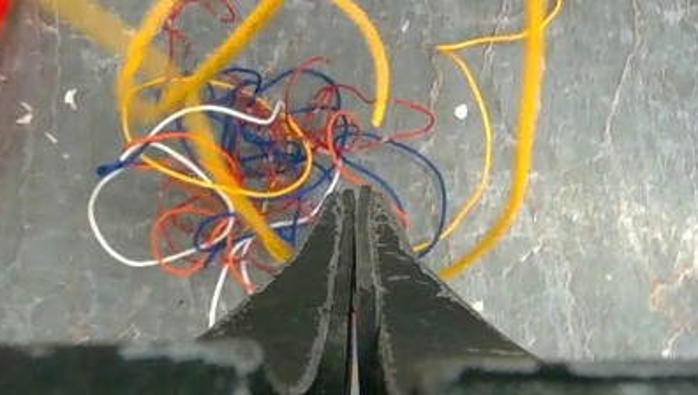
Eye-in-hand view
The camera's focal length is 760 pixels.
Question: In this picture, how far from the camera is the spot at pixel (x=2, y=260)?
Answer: Approx. 38.3 centimeters.

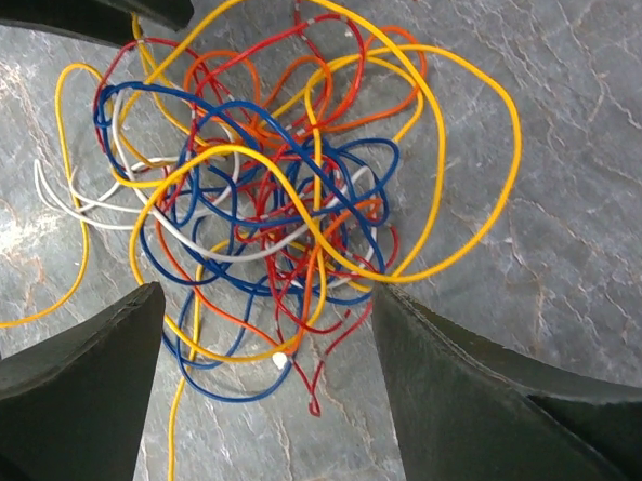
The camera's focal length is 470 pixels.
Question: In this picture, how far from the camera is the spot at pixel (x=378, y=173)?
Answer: Approx. 18.8 centimeters.

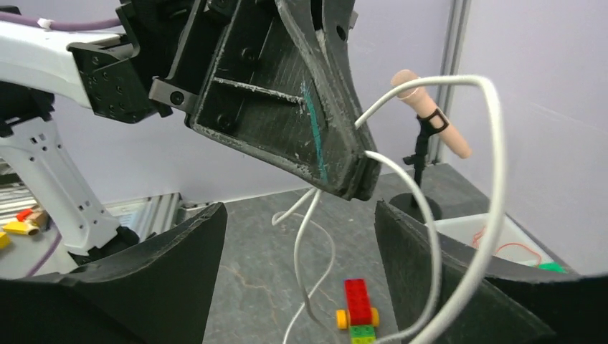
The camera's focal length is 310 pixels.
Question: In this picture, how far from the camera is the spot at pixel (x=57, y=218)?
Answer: Approx. 42.5 centimeters.

